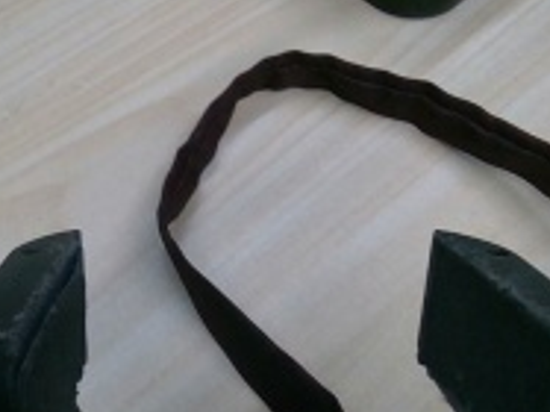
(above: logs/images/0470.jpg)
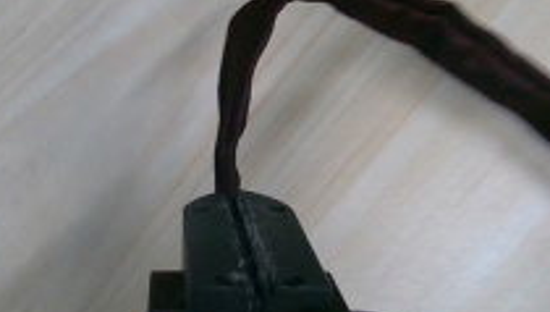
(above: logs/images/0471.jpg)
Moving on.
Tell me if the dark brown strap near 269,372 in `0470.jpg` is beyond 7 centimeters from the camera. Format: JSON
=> {"value": true}
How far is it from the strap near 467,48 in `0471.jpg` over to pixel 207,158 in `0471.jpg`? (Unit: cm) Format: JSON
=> {"value_cm": 7}
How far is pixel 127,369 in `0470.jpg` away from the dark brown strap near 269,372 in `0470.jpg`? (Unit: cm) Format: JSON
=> {"value_cm": 4}
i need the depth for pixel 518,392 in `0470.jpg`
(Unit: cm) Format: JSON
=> {"value_cm": 8}
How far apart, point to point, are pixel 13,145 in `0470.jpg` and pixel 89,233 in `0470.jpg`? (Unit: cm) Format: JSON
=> {"value_cm": 4}
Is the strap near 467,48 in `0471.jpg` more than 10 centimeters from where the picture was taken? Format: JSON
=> {"value": true}
